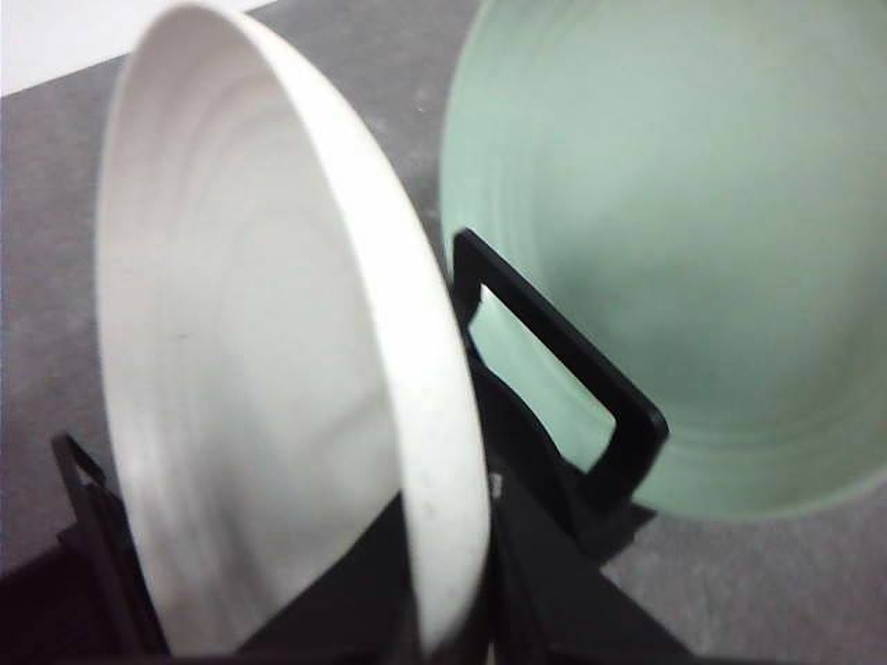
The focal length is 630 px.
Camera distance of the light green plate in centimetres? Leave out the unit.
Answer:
21.1
